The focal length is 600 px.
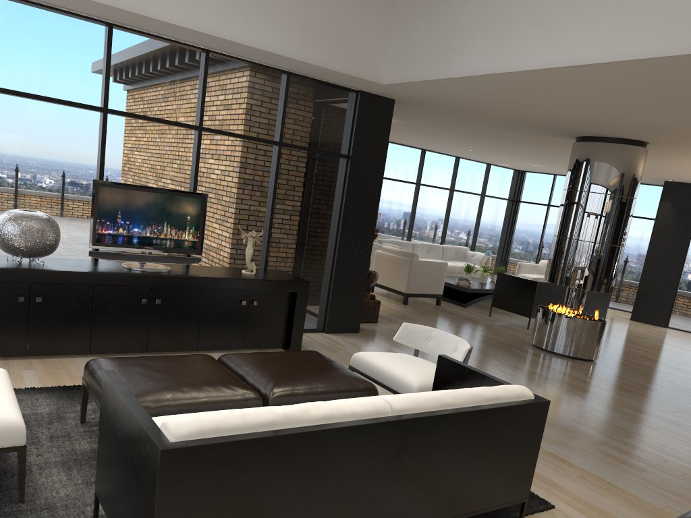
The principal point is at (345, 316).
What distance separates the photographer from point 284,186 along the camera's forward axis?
6328 millimetres

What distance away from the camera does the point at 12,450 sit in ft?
8.86

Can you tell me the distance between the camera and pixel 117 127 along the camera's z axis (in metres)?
5.28

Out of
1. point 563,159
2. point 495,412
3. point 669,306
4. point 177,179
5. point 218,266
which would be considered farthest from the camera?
point 669,306

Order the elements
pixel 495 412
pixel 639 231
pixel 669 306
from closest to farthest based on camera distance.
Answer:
pixel 495 412
pixel 669 306
pixel 639 231

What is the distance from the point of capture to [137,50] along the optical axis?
17.1 ft

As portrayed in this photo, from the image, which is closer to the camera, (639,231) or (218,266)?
(218,266)

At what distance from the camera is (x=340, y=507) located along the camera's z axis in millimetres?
2438

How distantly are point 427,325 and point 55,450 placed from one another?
5779 mm

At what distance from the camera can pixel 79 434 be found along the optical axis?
3.55 metres

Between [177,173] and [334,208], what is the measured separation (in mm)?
1832

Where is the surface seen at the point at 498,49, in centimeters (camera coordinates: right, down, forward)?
(121, -212, 474)

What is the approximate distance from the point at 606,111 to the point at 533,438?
153 inches

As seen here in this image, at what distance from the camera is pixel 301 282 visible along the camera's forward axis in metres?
5.82

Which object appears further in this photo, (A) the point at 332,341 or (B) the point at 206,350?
(A) the point at 332,341

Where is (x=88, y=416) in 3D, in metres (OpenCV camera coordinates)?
(-1.64, 0.64, 3.81)

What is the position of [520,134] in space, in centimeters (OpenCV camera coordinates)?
(235, -244, 801)

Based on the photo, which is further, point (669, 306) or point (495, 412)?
point (669, 306)

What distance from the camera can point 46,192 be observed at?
16.7ft

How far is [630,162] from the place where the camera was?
7.06m

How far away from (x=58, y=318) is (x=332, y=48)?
11.2ft

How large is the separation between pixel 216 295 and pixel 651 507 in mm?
3803

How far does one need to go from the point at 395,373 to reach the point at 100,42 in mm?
3732
